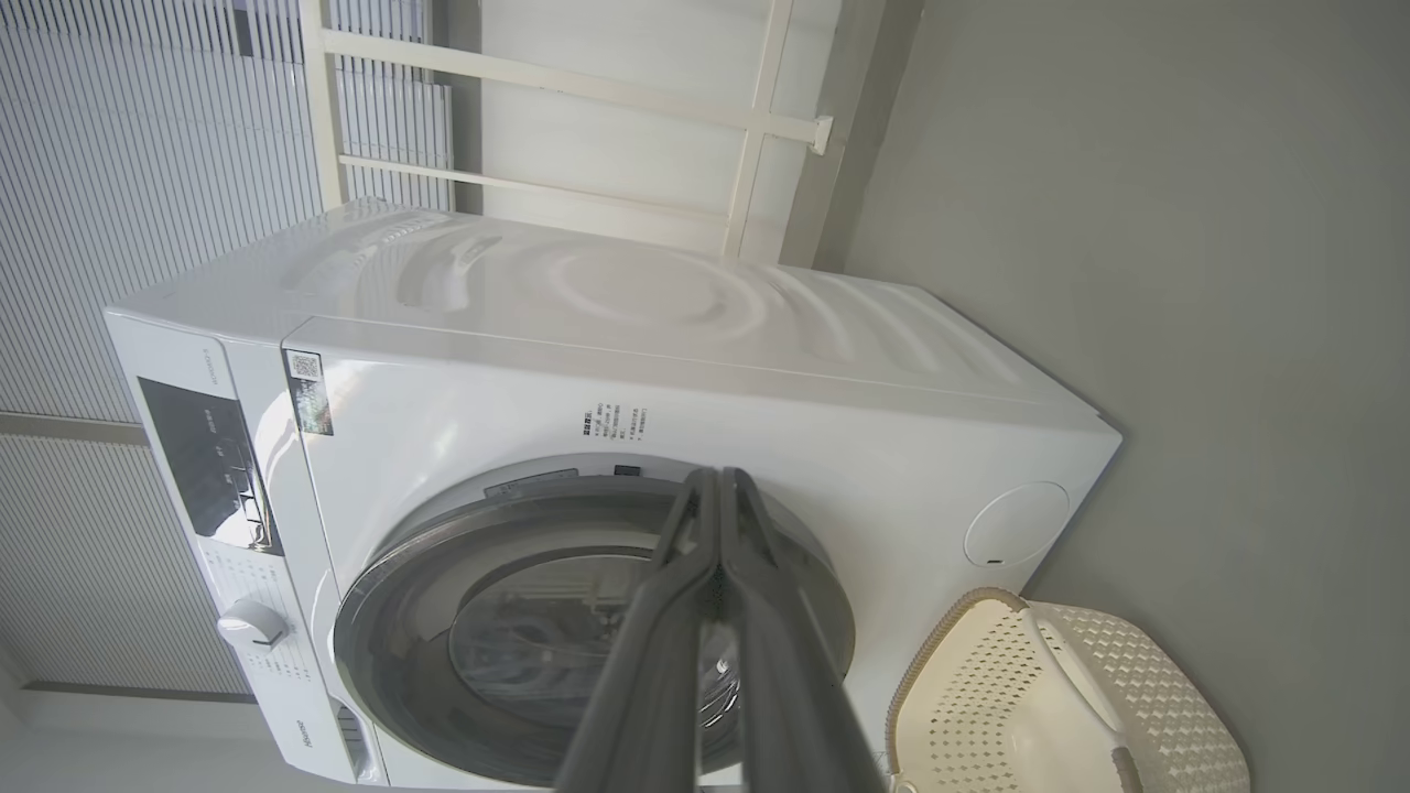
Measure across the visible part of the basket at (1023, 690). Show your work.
Actual size: about 25.3 cm
Edge pixels: (899, 690), (1196, 690)
Size in pixels = 1196 - 899 = 297 px
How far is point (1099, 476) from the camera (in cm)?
52.5
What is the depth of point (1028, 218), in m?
0.65
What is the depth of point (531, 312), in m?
0.48
